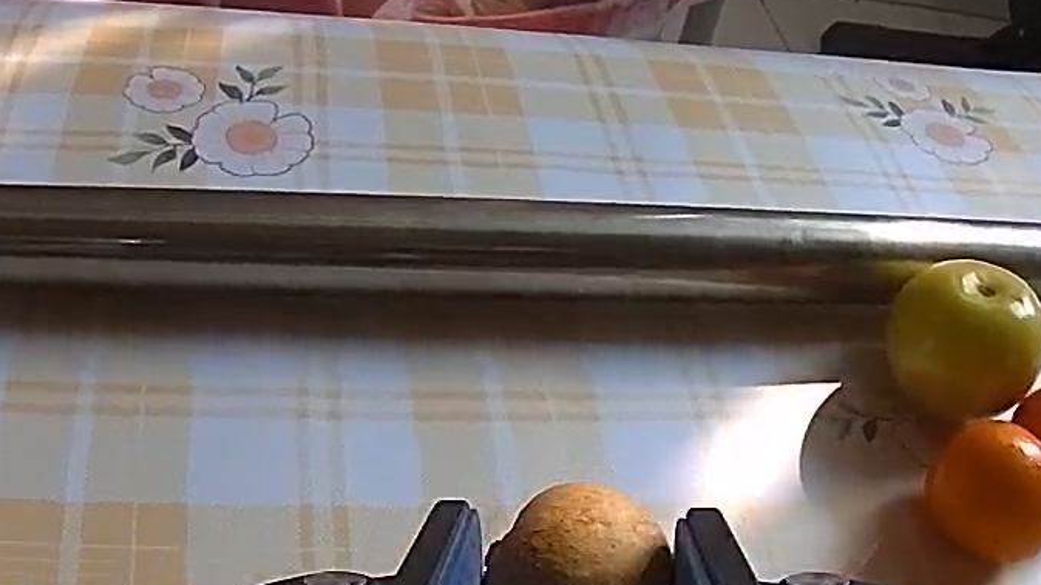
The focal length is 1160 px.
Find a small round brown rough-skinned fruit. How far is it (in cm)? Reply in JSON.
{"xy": [578, 574], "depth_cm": 13.9}
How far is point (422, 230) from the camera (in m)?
0.302
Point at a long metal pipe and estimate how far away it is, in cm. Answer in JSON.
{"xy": [252, 240], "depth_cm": 29.1}
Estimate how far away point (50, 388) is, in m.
0.269
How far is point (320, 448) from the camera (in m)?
0.276
